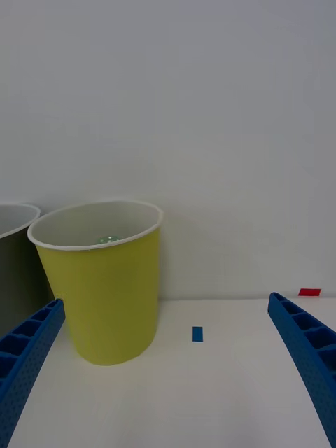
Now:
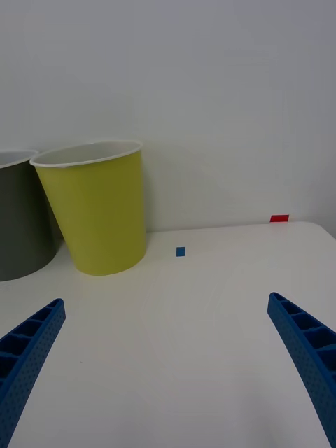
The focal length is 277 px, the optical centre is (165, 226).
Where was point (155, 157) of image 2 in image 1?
[174, 221]
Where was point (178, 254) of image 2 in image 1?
[194, 338]
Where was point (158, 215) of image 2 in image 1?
[172, 282]
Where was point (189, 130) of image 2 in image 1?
[214, 195]
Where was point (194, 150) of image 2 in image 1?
[219, 217]
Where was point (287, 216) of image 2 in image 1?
[318, 290]
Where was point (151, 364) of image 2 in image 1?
out of view
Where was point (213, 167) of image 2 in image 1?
[239, 235]
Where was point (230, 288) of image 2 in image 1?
[262, 399]
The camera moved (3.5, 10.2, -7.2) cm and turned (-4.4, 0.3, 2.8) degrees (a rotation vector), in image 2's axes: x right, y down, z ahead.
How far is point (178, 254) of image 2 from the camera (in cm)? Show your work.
Match in image 1: (194, 338)
Lens distortion: small
With the camera's turn undone = (194, 338) rotated by (4.4, -0.3, -2.8) degrees = (197, 312)
Shift in y = 312 - 254 = 58 px
Pixels from centre = 312 - 226 = 86 px
Depth = (focal length * move down - pixels from centre * move ahead) / shift = (277 * 10.2 - 86 * (-7.2)) / 58 = (2825.4 - (-619.2)) / 58 = 3444.6 / 58 = 59.4 cm
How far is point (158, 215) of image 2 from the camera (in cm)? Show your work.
Match in image 1: (172, 282)
Lens distortion: small
With the camera's turn undone = (172, 282) rotated by (4.4, -0.3, -2.8) degrees = (173, 260)
Shift in y = 260 - 215 = 45 px
Pixels from centre = 260 - 226 = 34 px
Depth = (focal length * move down - pixels from centre * move ahead) / shift = (277 * 10.2 - 34 * (-7.2)) / 45 = (2825.4 - (-244.8)) / 45 = 3070.2 / 45 = 68.2 cm
